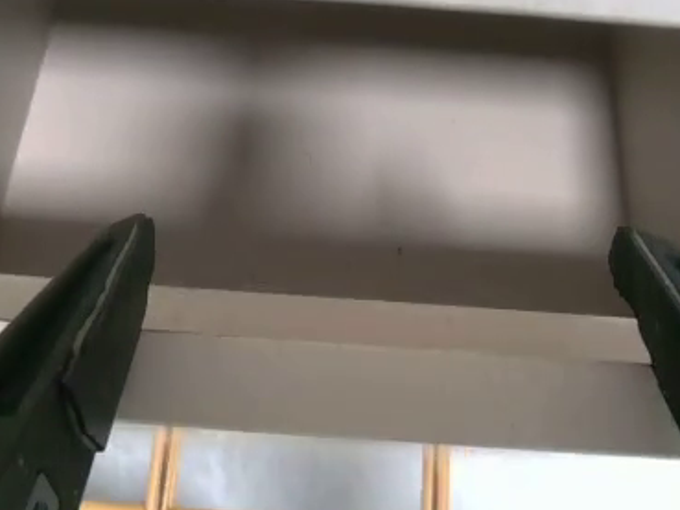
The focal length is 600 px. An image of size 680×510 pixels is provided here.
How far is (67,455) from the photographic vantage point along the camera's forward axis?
89 mm

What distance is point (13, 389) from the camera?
85mm

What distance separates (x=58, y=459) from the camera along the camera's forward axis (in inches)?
3.39

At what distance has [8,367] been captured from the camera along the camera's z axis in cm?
8.6
